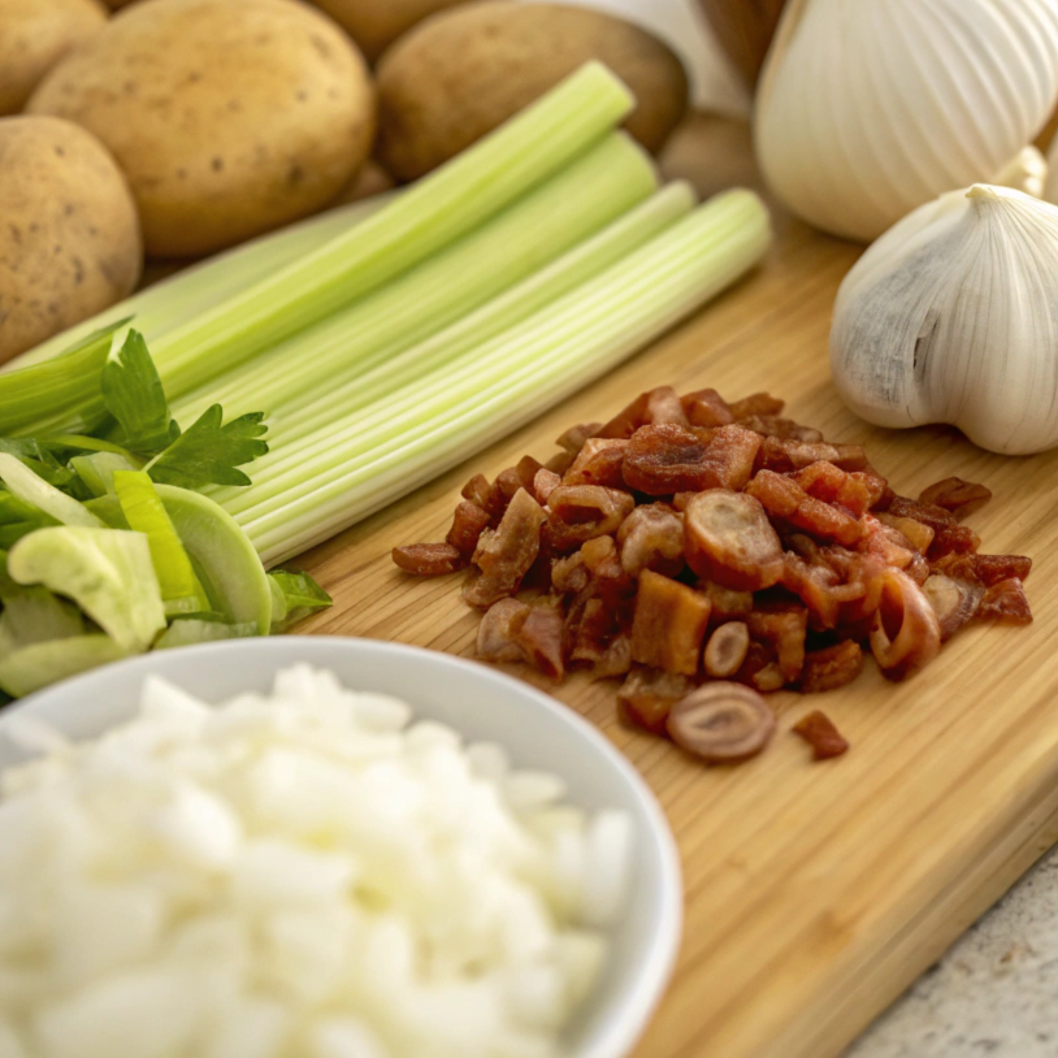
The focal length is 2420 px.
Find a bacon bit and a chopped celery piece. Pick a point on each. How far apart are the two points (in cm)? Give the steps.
Bacon bit: at (722, 723), depth ≈ 42.5 cm
Chopped celery piece: at (495, 382), depth ≈ 50.7 cm
Offset in the image plane ≈ 7.1 cm
Depth offset = 50.7 - 42.5 = 8.2 cm
Straight-line distance = sqrt(offset in the image plane^2 + depth offset^2) = sqrt(7.1^2 + 8.2^2) = 10.8 cm
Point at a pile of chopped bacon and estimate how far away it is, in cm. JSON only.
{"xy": [719, 563], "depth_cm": 43.4}
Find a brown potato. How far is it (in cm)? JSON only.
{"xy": [221, 111], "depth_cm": 55.2}
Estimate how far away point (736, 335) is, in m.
0.54
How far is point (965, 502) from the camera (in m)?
0.47
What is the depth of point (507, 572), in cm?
45.8
